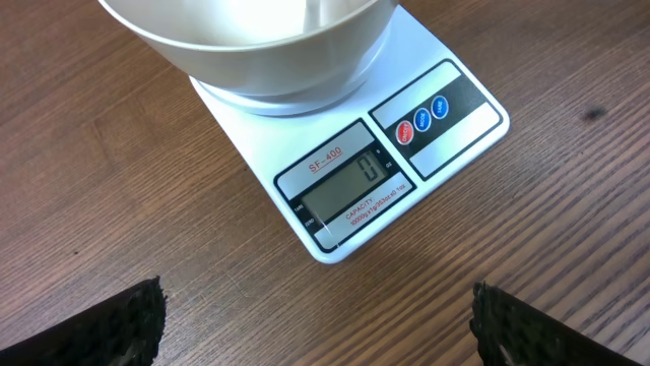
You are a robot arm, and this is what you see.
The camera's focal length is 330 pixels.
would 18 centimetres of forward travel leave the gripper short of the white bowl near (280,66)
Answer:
No
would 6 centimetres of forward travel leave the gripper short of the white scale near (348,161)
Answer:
Yes
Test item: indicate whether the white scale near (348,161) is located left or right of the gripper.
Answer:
Right
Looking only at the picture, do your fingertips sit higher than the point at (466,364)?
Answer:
Yes
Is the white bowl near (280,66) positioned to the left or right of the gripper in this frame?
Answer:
Left
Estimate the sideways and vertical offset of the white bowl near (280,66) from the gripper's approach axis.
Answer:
1.9 centimetres left, then 5.5 centimetres up
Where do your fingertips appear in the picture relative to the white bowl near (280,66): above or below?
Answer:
Below
